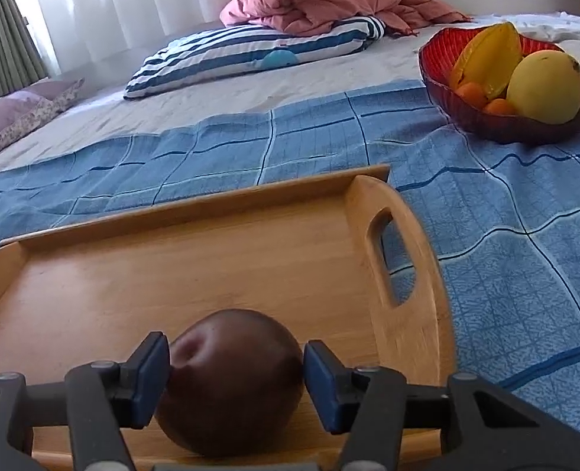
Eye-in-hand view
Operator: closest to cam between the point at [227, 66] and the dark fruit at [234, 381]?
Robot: The dark fruit at [234, 381]
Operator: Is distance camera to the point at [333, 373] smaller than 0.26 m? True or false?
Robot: True
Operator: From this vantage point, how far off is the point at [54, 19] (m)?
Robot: 1.485 m
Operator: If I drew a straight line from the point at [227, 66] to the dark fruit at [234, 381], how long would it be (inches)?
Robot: 42.1 in
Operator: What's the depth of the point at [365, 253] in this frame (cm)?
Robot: 27.3 cm
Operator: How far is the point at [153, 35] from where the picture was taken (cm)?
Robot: 154.2 cm
